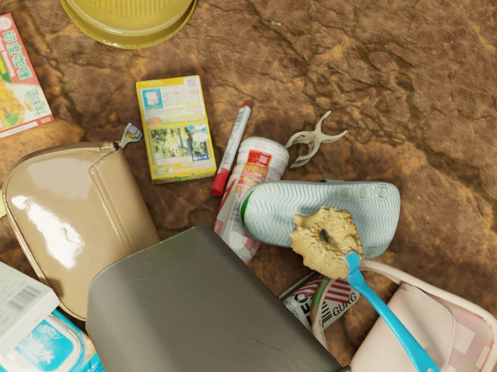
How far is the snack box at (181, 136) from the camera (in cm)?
75.1
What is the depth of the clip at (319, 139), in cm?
77.5
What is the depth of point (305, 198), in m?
0.685
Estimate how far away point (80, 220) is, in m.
0.606
